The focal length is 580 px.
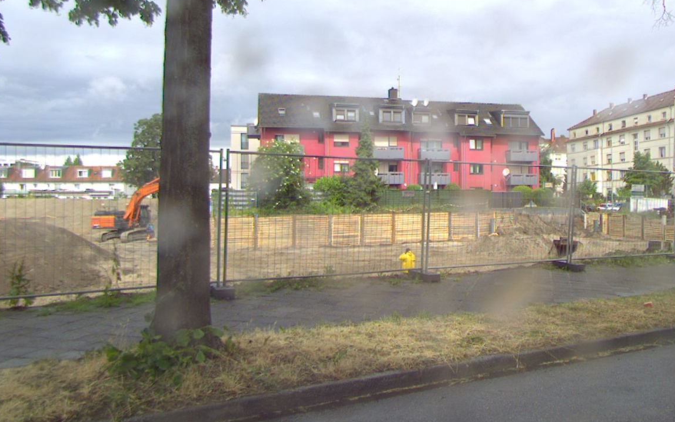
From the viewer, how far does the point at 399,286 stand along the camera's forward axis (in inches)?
349

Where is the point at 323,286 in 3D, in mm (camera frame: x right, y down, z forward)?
(-190, 1097, 8862)

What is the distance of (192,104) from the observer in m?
4.81

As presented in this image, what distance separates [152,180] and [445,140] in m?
65.4

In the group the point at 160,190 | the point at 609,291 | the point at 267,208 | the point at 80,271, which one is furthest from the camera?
the point at 267,208

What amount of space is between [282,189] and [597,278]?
3911cm

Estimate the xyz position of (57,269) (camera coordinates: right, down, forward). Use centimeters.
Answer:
(-1250, 248, 2724)

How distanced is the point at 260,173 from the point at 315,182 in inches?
351

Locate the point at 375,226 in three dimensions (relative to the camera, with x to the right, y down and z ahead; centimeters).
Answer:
(324, 120, 4889)

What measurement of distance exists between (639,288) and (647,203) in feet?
192

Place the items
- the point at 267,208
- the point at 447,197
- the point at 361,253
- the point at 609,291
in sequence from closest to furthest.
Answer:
the point at 609,291 < the point at 361,253 < the point at 267,208 < the point at 447,197

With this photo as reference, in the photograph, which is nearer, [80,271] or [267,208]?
[80,271]

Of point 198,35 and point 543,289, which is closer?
point 198,35

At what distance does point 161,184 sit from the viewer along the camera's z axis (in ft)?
15.6

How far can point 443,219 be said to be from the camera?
51912 millimetres

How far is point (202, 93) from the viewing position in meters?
4.87

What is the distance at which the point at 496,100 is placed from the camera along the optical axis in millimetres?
74031

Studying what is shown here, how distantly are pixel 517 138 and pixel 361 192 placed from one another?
29.0 m

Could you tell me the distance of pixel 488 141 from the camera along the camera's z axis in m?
68.8

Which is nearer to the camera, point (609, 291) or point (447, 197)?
point (609, 291)

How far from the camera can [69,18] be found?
21.0ft

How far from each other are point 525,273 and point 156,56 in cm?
754

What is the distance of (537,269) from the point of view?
10413mm
